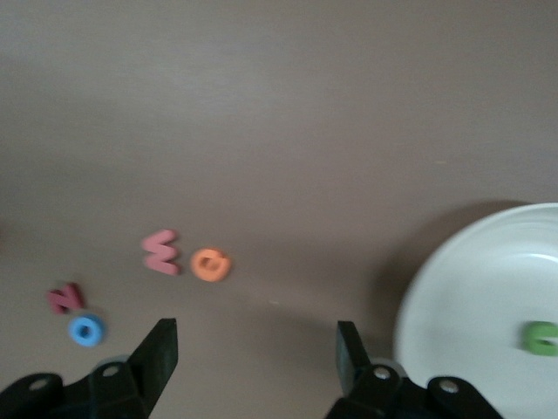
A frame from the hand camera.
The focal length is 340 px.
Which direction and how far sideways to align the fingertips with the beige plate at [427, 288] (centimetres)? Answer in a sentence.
Measured left/right from the fingertips, the beige plate at [427, 288] sits 11.5 centimetres right.
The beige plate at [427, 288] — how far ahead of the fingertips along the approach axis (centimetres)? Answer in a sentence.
The approach-axis offset between the TCP and the beige plate at [427, 288] is 7.2 centimetres.
